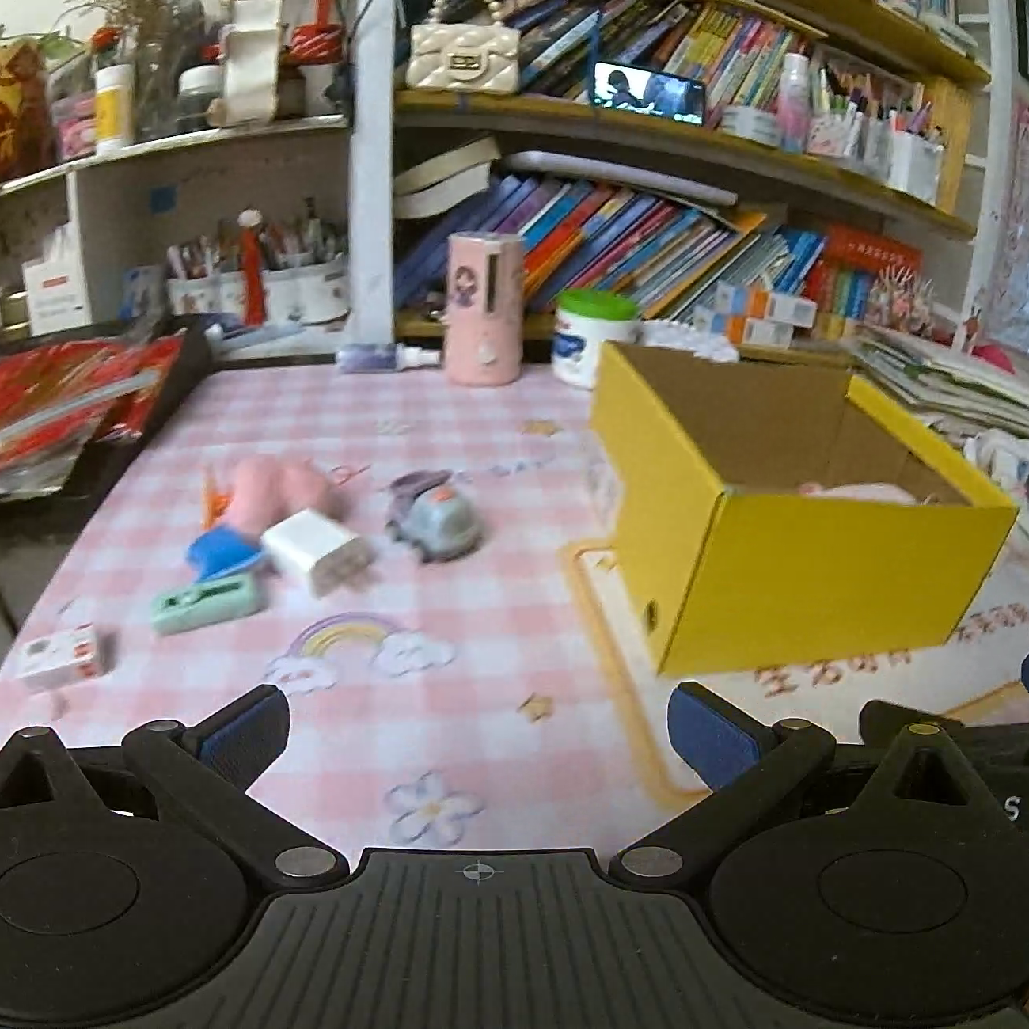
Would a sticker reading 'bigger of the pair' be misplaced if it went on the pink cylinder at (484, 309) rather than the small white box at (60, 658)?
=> no
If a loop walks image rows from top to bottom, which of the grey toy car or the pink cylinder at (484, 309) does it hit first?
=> the pink cylinder
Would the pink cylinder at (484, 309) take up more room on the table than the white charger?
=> yes
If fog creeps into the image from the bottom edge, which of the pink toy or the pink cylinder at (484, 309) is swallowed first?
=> the pink toy
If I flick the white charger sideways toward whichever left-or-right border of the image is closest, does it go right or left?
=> left
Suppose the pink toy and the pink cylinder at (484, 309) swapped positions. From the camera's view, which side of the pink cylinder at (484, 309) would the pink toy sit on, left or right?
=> right
